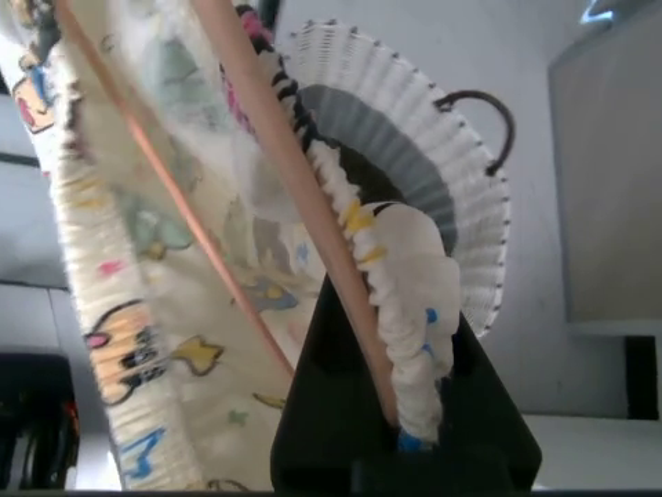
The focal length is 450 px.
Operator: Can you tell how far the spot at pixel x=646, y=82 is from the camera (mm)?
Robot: The spot at pixel x=646, y=82 is at a depth of 1091 mm.
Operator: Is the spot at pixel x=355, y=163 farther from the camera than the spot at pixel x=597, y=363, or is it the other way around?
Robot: In terms of distance to the camera, between the spot at pixel x=355, y=163 and the spot at pixel x=597, y=363 the larger belongs to the spot at pixel x=597, y=363.
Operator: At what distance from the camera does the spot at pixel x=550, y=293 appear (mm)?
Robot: Relative to the camera, the spot at pixel x=550, y=293 sits at a depth of 1225 mm.
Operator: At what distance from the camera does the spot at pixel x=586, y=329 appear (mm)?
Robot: Looking through the camera, the spot at pixel x=586, y=329 is about 1165 mm away.
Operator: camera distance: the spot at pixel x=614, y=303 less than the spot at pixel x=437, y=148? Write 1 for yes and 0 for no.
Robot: 0
